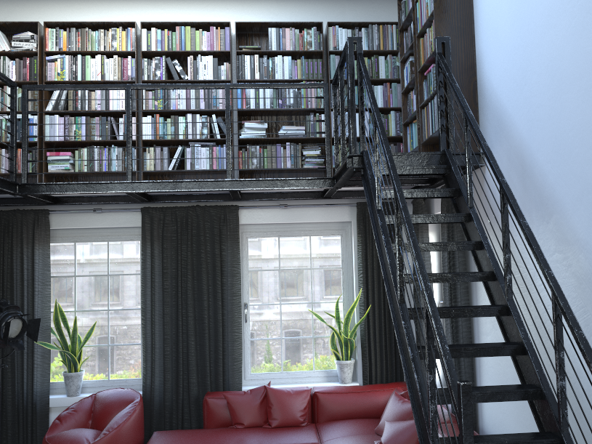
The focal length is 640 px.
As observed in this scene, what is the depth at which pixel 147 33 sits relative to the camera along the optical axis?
20.4 ft

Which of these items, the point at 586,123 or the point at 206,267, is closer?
the point at 586,123

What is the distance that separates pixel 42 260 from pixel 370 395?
333cm

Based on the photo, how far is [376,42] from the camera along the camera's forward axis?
6.31 meters

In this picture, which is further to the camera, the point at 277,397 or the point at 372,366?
the point at 372,366

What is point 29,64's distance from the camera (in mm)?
6154

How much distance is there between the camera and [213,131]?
6.17 metres

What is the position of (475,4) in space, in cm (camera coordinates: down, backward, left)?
(-155, -452, -128)

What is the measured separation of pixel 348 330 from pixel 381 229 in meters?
2.75

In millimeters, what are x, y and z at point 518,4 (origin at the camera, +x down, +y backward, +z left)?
(-1290, -3760, -1320)

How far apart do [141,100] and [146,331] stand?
2188 mm

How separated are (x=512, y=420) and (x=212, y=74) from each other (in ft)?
13.4

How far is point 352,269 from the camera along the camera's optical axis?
6539 mm

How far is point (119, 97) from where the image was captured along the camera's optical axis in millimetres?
6159

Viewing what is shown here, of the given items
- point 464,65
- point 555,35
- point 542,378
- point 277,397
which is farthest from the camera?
point 277,397

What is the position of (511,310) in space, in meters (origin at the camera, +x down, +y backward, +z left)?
(0.45, -3.22, -1.09)

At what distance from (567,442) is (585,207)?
1.08 m

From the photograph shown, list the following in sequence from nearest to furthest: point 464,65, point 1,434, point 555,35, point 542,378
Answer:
1. point 542,378
2. point 555,35
3. point 464,65
4. point 1,434

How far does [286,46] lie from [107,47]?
171 cm

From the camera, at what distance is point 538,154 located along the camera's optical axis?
3.54m

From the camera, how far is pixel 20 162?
6081 mm

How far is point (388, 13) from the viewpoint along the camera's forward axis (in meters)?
6.61
